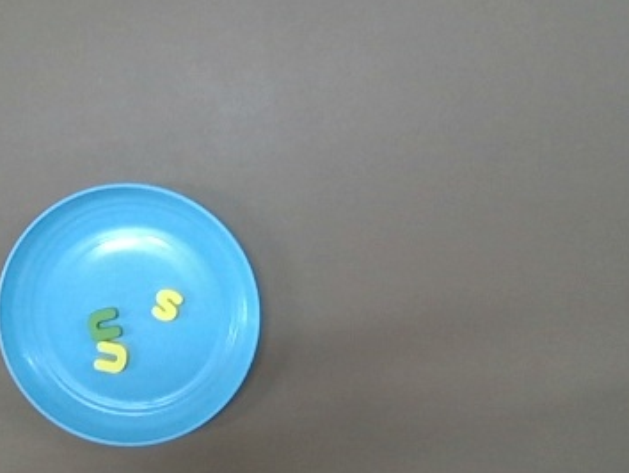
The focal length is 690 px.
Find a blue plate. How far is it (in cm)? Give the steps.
Location: (118, 244)
Endpoints: (127, 185), (127, 445)
Size in the image = 445 - 185 = 260 px
True size ≈ 19.7 cm
Distance from the camera = focal length * true size / size in the image = 690 * 19.7 / 260 = 52.3 cm
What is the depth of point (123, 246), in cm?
53.0
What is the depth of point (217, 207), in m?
0.532
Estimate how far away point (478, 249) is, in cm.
52.7
